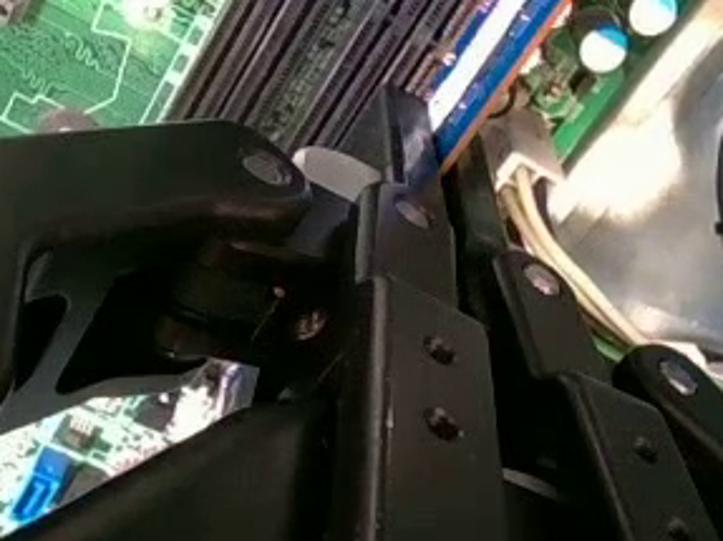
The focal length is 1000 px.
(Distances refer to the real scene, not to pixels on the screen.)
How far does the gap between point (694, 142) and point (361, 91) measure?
68mm

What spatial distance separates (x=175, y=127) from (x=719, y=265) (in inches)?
5.46

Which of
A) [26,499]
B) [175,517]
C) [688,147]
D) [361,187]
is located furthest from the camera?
[26,499]

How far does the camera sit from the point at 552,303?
4.79 inches

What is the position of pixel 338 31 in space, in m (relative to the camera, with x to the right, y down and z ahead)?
(-0.004, -0.040, 0.165)

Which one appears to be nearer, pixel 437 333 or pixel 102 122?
pixel 437 333

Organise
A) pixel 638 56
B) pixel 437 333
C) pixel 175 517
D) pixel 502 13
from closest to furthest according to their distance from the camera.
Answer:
pixel 175 517 < pixel 437 333 < pixel 502 13 < pixel 638 56

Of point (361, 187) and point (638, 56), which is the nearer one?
point (361, 187)

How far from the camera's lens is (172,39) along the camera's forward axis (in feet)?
0.560

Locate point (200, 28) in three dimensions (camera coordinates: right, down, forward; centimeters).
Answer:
(-2.8, -4.2, 16.9)

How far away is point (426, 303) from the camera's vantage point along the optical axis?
0.101m

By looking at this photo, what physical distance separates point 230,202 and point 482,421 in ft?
0.117

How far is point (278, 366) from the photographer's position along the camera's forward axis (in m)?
0.111

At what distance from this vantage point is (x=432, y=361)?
3.62 inches

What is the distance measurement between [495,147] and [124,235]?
82mm

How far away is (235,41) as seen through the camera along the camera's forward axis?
166 millimetres

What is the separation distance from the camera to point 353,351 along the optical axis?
0.306ft

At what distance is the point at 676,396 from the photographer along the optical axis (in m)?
0.113

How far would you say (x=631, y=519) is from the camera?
0.083m

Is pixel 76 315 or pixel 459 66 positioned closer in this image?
pixel 76 315

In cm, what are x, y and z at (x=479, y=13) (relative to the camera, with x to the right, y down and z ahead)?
(1.8, -4.0, 15.1)

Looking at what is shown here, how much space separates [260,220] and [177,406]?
11.4 cm
